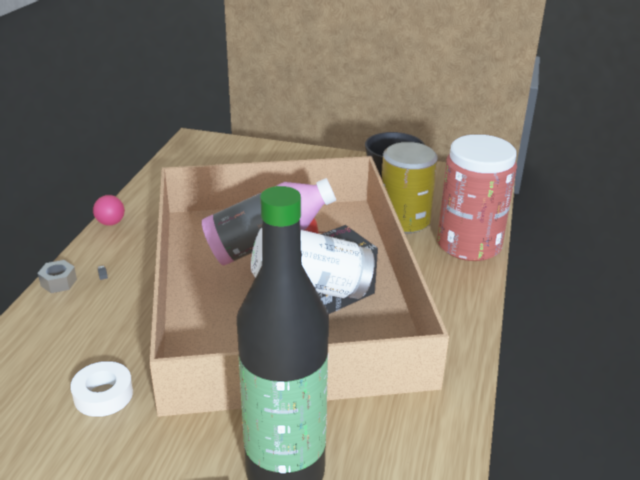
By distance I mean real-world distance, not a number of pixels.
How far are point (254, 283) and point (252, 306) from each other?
0.018 meters

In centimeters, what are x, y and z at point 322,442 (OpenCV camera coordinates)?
(0.2, 18.2, 68.0)

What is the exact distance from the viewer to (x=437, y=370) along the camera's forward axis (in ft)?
2.611

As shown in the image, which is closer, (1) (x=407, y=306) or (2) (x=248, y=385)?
(2) (x=248, y=385)

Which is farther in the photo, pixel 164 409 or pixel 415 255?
pixel 415 255

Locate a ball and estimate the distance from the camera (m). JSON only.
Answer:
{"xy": [109, 210], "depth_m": 1.046}

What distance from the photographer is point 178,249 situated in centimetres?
102.1

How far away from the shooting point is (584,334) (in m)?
2.154

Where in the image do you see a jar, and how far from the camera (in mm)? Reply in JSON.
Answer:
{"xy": [476, 197], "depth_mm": 952}

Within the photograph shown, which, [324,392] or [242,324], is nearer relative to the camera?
[242,324]

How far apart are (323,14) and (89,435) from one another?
96.5 cm

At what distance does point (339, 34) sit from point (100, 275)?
738mm

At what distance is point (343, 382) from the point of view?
78.6cm

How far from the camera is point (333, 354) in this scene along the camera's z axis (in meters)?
0.762

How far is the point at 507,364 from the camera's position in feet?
6.714

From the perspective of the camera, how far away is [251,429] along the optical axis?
65.6 centimetres

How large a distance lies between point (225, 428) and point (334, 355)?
0.435 feet

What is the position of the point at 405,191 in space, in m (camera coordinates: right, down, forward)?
(0.116, -0.066, 1.025)

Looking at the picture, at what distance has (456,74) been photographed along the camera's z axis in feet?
4.740
